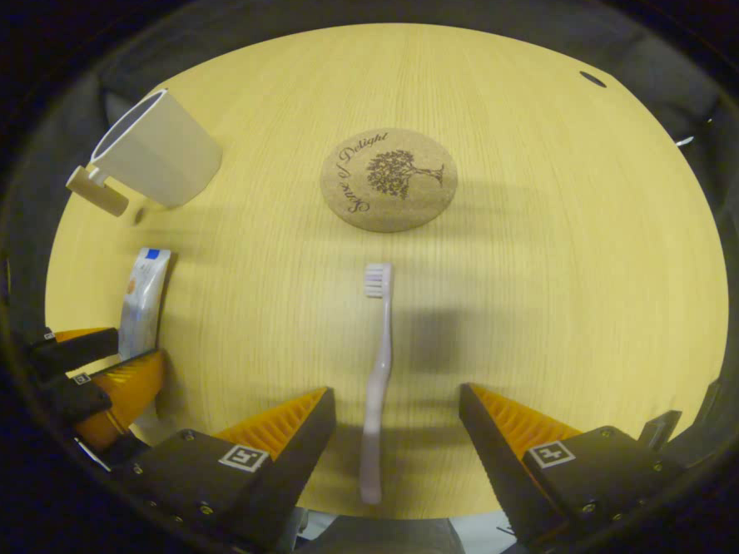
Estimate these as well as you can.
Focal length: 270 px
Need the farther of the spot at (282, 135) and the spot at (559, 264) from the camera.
The spot at (282, 135).
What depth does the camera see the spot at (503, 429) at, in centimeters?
Approx. 8.8 centimeters.
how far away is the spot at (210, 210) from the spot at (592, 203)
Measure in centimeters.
Approx. 31.2 centimeters.
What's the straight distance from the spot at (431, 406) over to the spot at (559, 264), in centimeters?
Approx. 14.0 centimeters.
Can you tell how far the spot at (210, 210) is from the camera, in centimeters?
Approx. 19.4 centimeters.
